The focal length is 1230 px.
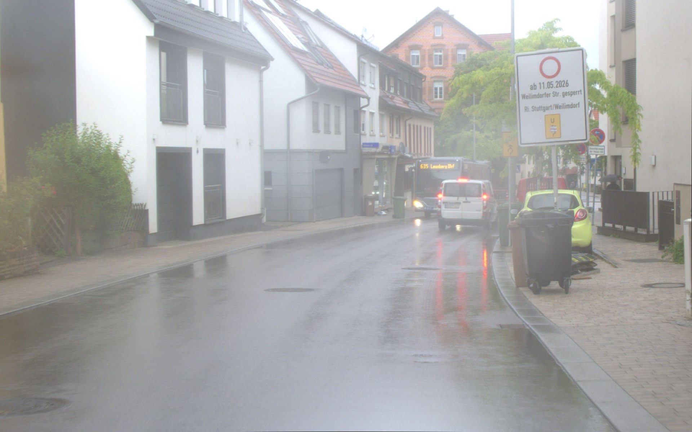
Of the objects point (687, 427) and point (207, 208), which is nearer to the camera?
point (687, 427)

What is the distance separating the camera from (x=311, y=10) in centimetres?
6241

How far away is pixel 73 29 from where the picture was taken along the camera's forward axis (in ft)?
104

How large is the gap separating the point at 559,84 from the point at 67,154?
39.3 ft

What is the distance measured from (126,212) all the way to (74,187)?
1.78 m

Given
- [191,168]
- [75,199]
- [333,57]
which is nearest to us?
[75,199]

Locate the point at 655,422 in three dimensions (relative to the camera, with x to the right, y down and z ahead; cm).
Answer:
(207, 139, 818)

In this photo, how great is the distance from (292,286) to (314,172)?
3095 centimetres

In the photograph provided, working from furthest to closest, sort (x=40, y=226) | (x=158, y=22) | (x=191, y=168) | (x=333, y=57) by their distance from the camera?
(x=333, y=57)
(x=191, y=168)
(x=158, y=22)
(x=40, y=226)

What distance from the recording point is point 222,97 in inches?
1486

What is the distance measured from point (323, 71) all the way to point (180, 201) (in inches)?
693

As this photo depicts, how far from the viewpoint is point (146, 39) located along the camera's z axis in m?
31.4

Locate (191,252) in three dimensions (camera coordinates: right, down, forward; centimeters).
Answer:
(-363, 98, 2951)

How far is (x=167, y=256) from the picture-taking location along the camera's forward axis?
1099 inches

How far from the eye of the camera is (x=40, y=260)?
2259cm

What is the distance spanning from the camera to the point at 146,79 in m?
31.5

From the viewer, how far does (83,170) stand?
27.4 meters

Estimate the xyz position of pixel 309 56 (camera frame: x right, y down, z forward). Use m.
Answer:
(-1.41, -6.30, 50.53)

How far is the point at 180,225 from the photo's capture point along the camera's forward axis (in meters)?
34.8

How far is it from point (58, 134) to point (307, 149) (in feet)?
75.7

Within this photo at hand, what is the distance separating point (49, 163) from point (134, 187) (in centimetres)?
200

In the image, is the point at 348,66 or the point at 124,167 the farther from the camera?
the point at 348,66

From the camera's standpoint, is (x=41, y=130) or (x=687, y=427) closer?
(x=687, y=427)
